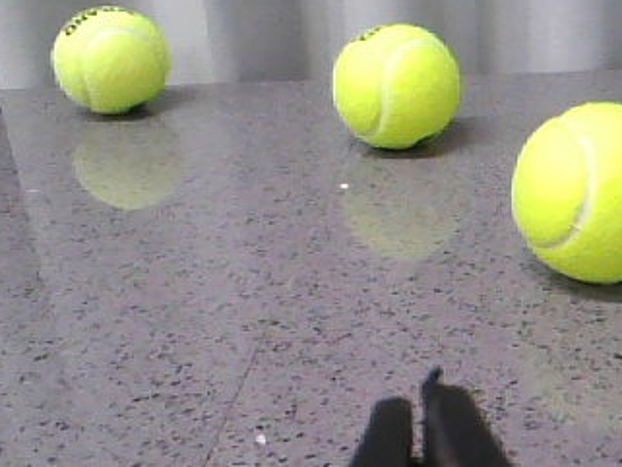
Input: Is the surface at 611,452 set back farther from the camera than the surface at 547,47?
Output: no
Input: Is the surface at 99,2 nearer to the point the photo was taken from than the surface at 504,113?
Output: no
Input: Estimate the camera's range to the surface at 578,53.
Output: In camera coordinates, the surface at 578,53 has a depth of 62.2 centimetres.
